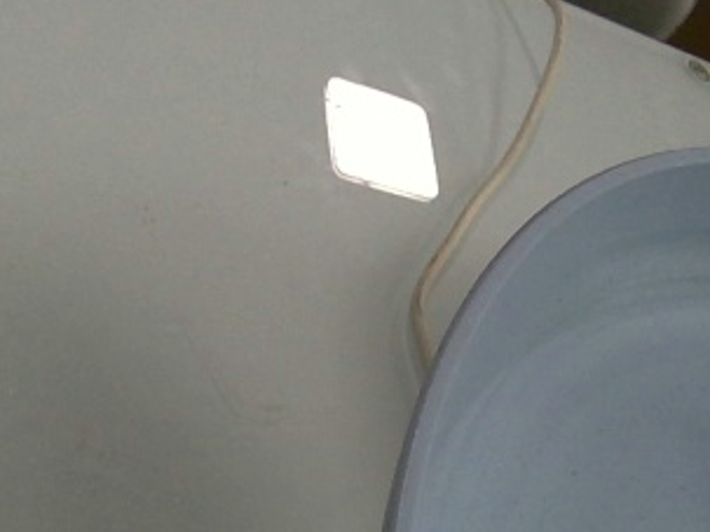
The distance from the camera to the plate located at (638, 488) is 14.2 cm.
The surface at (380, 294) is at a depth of 48.4 cm.
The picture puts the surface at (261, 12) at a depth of 56.1 cm.
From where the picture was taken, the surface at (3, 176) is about 40.2 cm away.
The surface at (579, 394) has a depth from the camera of 14.5 cm.
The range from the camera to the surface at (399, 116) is 57.4 cm.
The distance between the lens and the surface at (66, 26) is 47.2 cm.
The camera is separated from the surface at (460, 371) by 10.2 cm.
